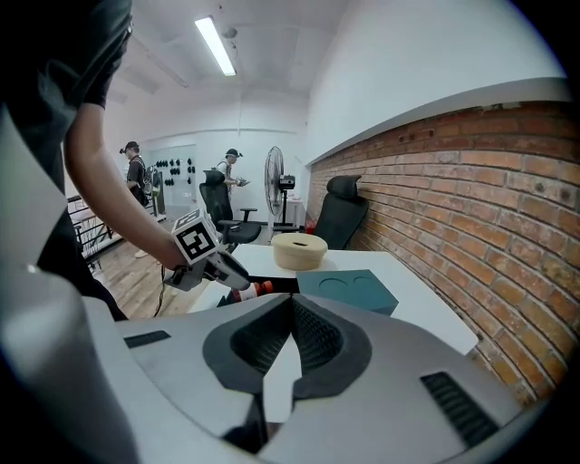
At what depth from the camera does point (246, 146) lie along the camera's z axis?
2.699 meters

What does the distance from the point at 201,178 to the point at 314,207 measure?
9.085 ft

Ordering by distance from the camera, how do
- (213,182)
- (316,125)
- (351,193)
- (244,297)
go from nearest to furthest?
(244,297)
(351,193)
(213,182)
(316,125)

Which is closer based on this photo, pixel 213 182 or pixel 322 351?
pixel 322 351

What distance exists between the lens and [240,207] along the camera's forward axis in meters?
3.127

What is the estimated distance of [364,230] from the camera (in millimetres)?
936

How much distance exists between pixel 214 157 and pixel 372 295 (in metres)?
3.645

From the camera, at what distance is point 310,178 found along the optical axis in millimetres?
2835

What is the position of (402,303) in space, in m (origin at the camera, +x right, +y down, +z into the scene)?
(0.365, 0.240, 0.343)

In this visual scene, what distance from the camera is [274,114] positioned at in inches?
98.48

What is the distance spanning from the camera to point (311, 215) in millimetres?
2618

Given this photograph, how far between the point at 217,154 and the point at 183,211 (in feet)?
5.967

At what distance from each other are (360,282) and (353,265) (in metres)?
0.218

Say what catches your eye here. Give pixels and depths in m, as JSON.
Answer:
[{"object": "small bottle", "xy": [252, 291], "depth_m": 0.326}]

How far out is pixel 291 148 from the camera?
278.4cm

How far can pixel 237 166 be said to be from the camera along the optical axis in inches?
111.28

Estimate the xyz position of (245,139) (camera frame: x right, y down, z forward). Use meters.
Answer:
(-1.030, -2.027, 2.643)
